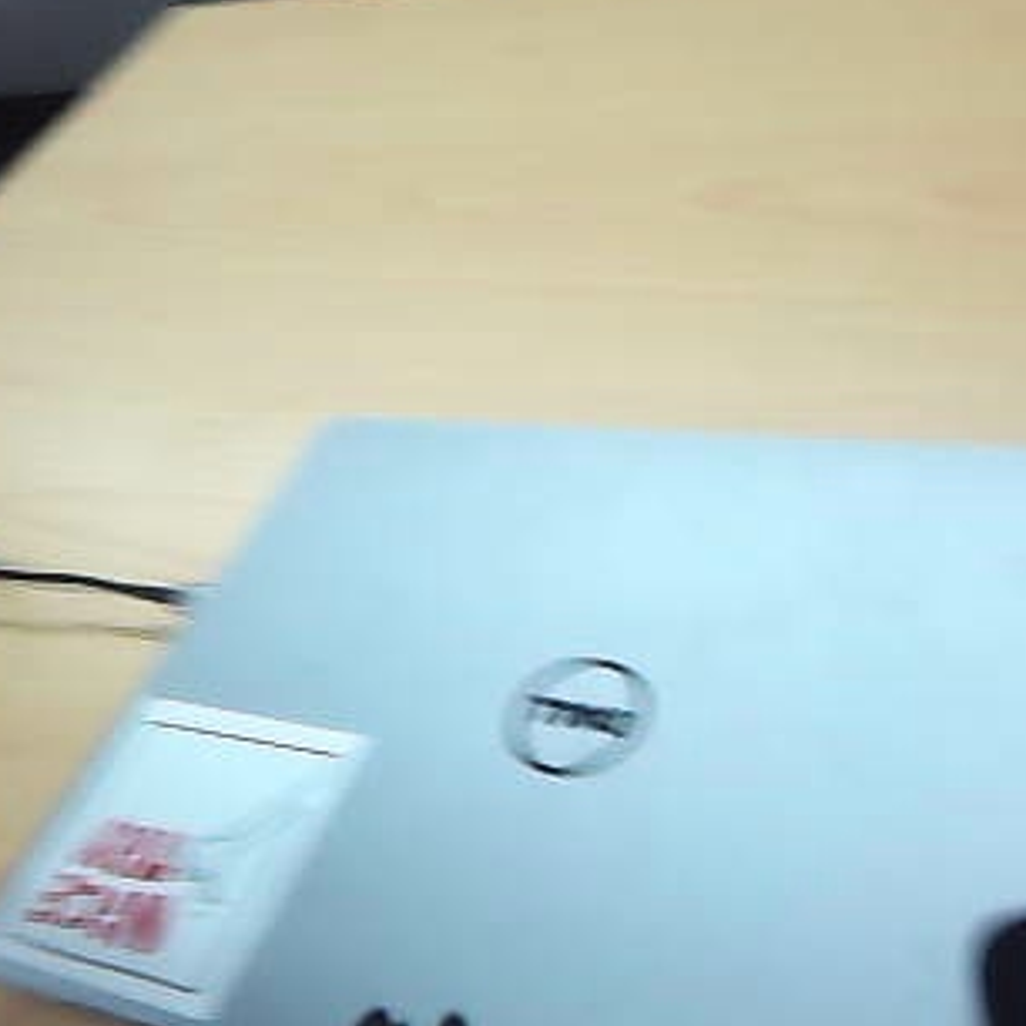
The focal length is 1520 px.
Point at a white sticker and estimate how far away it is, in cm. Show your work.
Location: (152, 886)
Edge pixels: (96, 987), (247, 714)
Size in the image = sqrt((247 - 96)^2 + (987 - 714)^2) = 312 px
True size: about 9.0 cm
Depth = focal length * true size / size in the image = 1520 * 9.0 / 312 = 43.8 cm
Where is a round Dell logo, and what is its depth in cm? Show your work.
Location: (578, 712)
Edge pixels: (504, 717), (652, 717)
Size in the image = 652 - 504 = 148 px
True size: about 4.4 cm
Depth = focal length * true size / size in the image = 1520 * 4.4 / 148 = 45.2 cm
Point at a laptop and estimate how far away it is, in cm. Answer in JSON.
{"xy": [652, 752], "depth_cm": 41.6}
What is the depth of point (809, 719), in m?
0.41
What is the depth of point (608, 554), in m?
0.47
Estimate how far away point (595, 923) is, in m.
0.39
